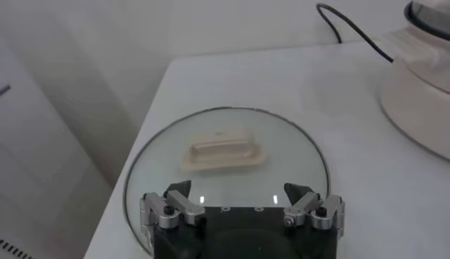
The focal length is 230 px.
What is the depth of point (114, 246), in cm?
25.6
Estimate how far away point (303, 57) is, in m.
0.577
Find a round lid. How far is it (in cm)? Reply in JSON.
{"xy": [235, 186], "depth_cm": 30.5}
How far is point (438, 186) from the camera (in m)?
0.280
